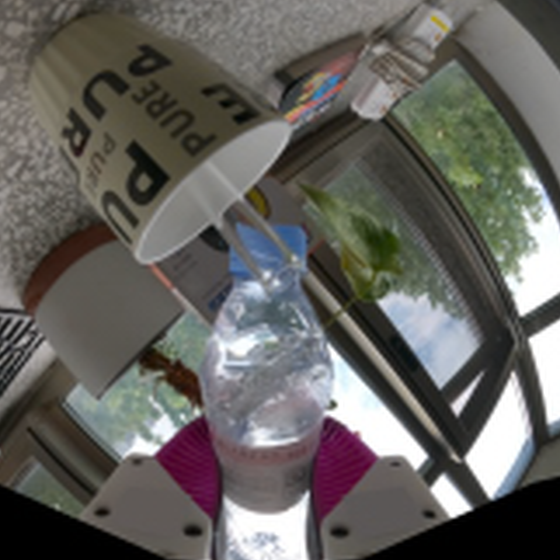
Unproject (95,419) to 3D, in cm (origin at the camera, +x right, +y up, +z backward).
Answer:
(-46.0, -34.5, -60.0)

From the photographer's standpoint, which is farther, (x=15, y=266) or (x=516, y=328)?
(x=516, y=328)

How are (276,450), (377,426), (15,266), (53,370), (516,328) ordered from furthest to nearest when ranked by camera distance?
(516,328)
(377,426)
(53,370)
(15,266)
(276,450)

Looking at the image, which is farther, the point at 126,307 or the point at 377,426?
the point at 377,426

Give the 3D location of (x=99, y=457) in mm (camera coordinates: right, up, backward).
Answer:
(-447, -439, -558)

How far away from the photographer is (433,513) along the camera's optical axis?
0.060 metres

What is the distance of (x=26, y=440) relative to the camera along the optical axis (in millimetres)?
433

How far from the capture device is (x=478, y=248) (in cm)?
89.8

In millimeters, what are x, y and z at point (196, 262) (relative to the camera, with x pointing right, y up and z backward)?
(-105, 23, -373)

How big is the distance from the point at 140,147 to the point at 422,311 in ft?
3.121

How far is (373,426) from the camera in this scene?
795 mm

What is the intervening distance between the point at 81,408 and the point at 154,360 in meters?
0.489

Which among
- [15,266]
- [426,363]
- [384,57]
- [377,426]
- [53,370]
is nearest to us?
[15,266]

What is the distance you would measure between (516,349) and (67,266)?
55.24 inches

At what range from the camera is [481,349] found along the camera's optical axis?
966mm

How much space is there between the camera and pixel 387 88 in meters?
0.460

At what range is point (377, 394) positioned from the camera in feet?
2.613

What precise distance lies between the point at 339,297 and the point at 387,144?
1.804 ft

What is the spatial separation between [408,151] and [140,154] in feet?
3.199

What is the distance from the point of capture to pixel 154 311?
29.4cm

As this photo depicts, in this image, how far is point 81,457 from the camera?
52.4cm

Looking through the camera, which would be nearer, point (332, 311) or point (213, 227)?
point (213, 227)

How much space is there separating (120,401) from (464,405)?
115.5 cm
